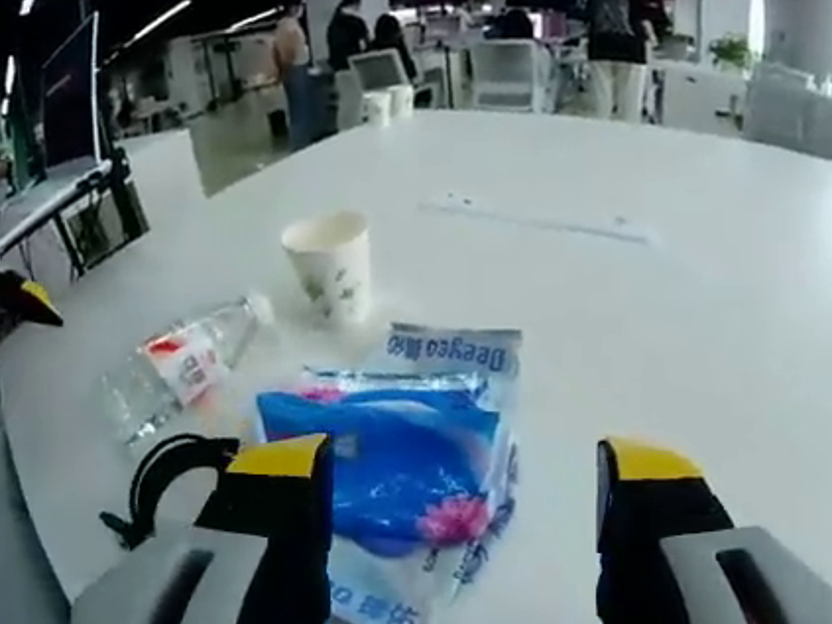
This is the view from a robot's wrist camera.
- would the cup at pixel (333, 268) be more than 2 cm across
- yes
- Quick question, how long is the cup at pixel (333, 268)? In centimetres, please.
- The longest measurement of the cup at pixel (333, 268) is around 9.3 cm.
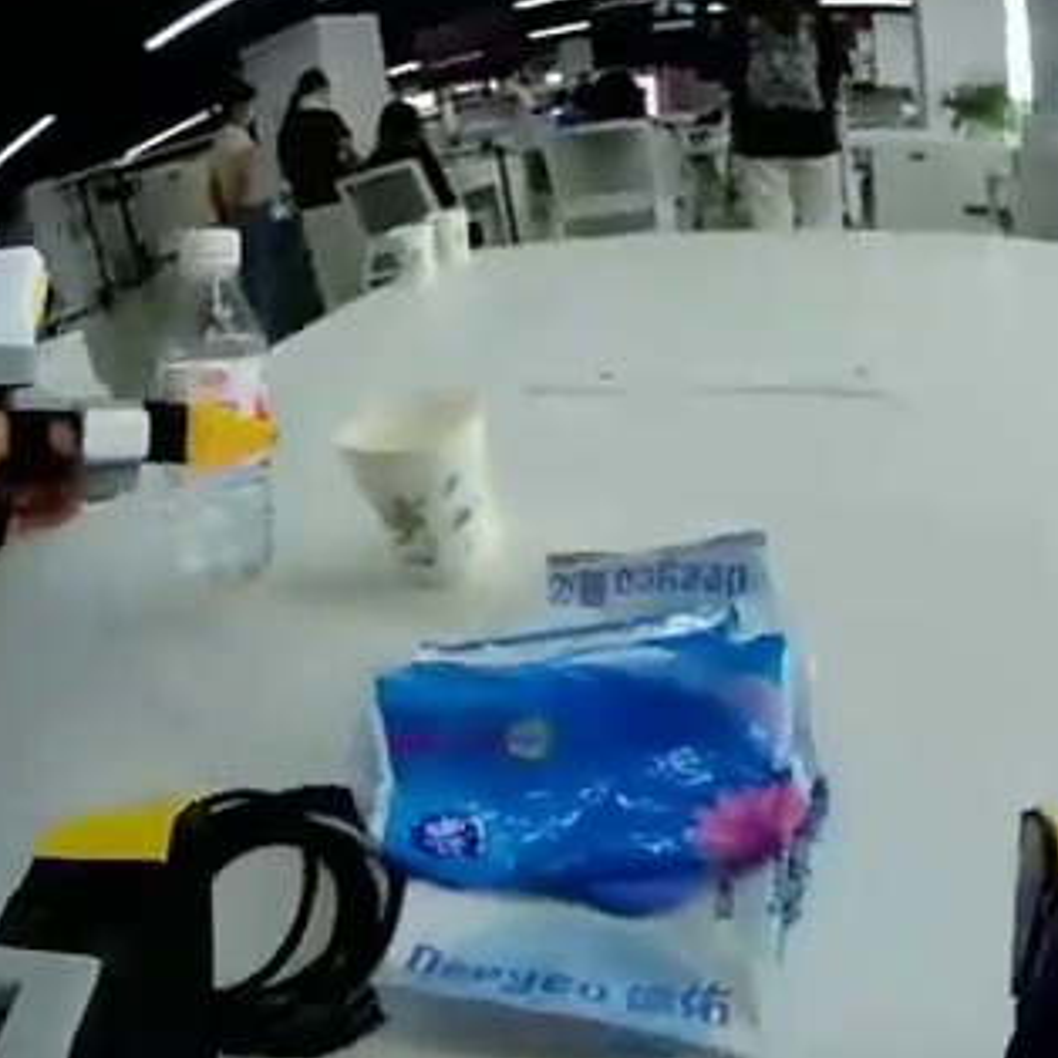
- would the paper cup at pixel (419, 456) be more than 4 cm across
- yes
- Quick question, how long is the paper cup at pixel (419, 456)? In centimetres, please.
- The longest measurement of the paper cup at pixel (419, 456) is around 9.4 cm.
